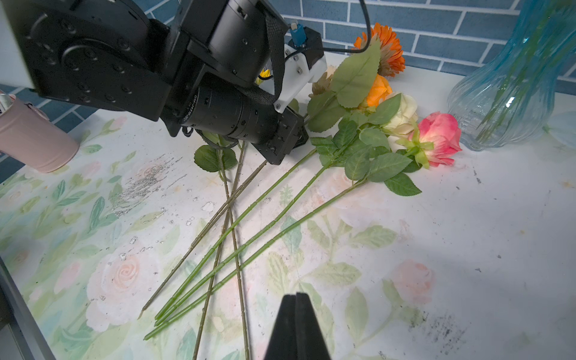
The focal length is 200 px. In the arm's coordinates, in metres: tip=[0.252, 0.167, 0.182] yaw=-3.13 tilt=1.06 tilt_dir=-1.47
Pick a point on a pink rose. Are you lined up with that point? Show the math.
Pink rose: at (440, 136)
Where the gripper would land if lowered vertically: (314, 320)
Gap right in the picture ≈ 0.190 m
Gap up in the picture ≈ 0.204 m
Picture right, in the arm's axes = (cos(yaw), sin(yaw)) = (cos(-3.13), sin(-3.13)) = (-1.000, -0.012)
Picture up, in the arm's axes = (-sin(yaw), cos(yaw)) = (0.012, -1.000)
Move = gap right × picture right + gap up × picture up = 0.190 × (-1.000, -0.012) + 0.204 × (0.012, -1.000) = (-0.188, -0.206) m
New position = tip + move = (0.252, 0.167) + (-0.188, -0.206) = (0.064, -0.039) m
Distance to move = √((-0.188)² + (-0.206)²) = 0.279 m
Lined up (within 0.02 m)? 0.279 ≥ 0.02, so no
